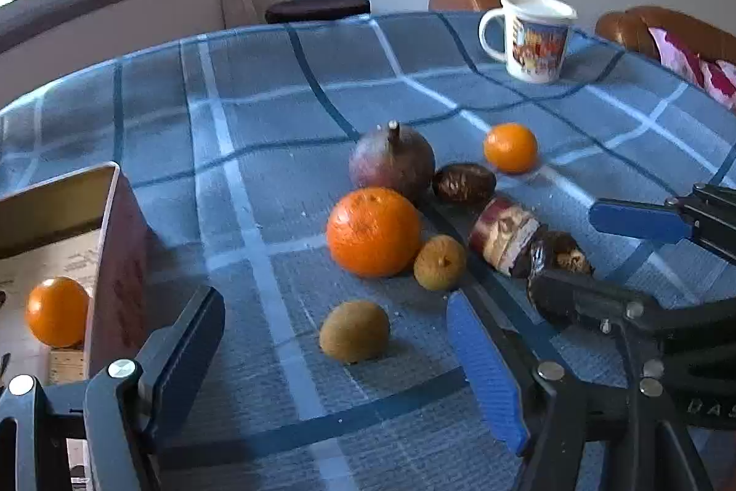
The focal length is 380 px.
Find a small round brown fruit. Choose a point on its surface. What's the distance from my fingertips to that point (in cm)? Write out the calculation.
Where the fingertips would meet: at (332, 291), depth ≈ 13.1 cm
Small round brown fruit: at (355, 333), depth ≈ 14.0 cm
Ahead = object depth − fingertip depth = 14.0 − 13.1 = 0.9 cm
Right of the fingertips ≈ 0.9 cm
Down from the fingertips ≈ 2.0 cm
Straight-line distance = √(ahead² + right² + down²) = √(0.9² + 0.9² + 2.0²) = 2.4 cm
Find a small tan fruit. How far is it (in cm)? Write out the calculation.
Position in the image: (440, 261)
Edges: (427, 289), (452, 238)
Span in pixels = √((452 − 427)² + (289 − 238)²) = 57 px
Actual span ≈ 2.7 cm
Depth = focal length × actual span / span in pixels = 380 × 2.7 / 57 = 18.0 cm
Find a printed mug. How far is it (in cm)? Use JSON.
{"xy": [536, 22], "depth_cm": 35.5}
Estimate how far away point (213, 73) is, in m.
0.379
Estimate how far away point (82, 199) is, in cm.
20.8
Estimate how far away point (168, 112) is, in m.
0.348
